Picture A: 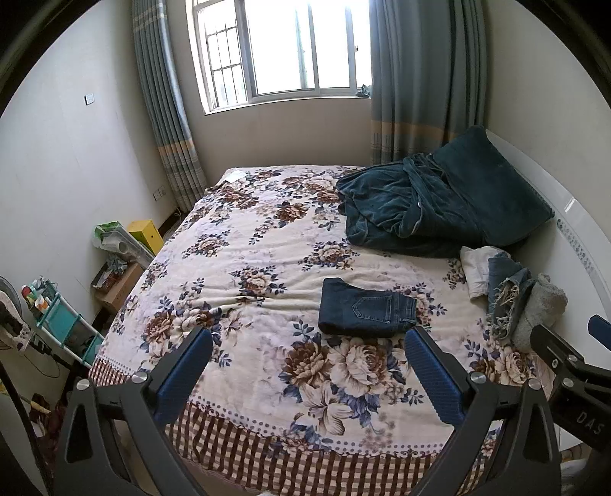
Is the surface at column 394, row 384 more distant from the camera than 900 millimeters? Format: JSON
{"result": false}
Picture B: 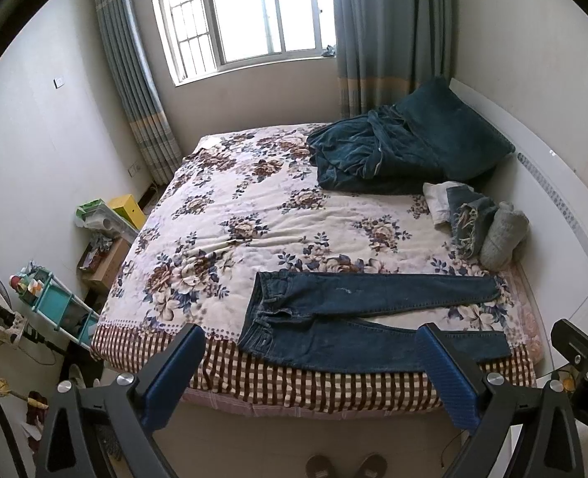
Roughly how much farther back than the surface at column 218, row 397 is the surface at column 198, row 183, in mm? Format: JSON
{"result_mm": 736}
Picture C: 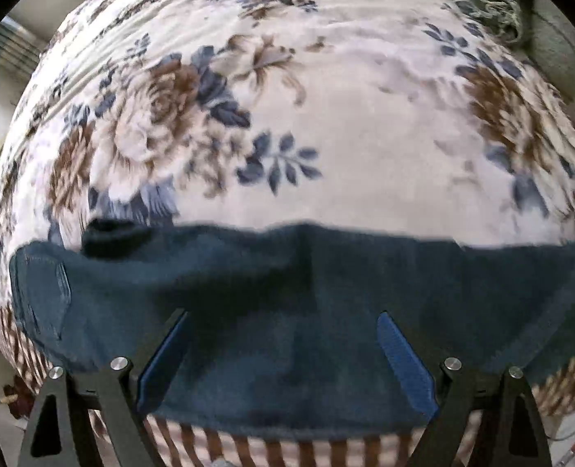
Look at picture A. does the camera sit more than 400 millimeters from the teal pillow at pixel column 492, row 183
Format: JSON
{"result": true}
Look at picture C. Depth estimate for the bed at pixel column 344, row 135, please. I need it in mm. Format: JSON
{"result_mm": 201}
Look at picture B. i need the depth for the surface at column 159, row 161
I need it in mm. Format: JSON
{"result_mm": 2088}
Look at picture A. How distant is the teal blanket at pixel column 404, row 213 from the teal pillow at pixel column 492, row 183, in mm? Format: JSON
{"result_mm": 471}
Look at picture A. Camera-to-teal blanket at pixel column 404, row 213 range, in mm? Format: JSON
{"result_mm": 867}
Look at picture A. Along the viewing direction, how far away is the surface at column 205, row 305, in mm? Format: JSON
{"result_mm": 768}
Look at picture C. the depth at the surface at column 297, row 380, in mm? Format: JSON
{"result_mm": 166}
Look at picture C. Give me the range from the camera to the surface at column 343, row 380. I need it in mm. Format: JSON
{"result_mm": 160}
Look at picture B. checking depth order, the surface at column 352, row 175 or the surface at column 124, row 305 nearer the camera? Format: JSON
{"result": "surface at column 124, row 305"}
